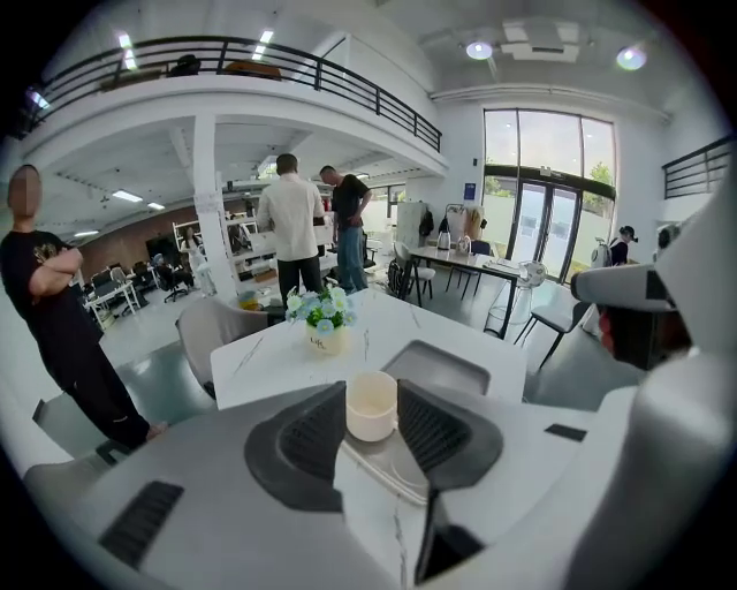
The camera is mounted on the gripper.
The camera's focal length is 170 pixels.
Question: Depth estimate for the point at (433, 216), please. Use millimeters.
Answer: 4669 millimeters

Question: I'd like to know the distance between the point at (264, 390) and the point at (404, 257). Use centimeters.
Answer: 183.7 centimeters

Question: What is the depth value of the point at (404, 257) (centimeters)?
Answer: 192.4 centimeters

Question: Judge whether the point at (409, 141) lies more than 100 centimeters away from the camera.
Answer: yes

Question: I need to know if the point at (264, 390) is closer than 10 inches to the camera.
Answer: no

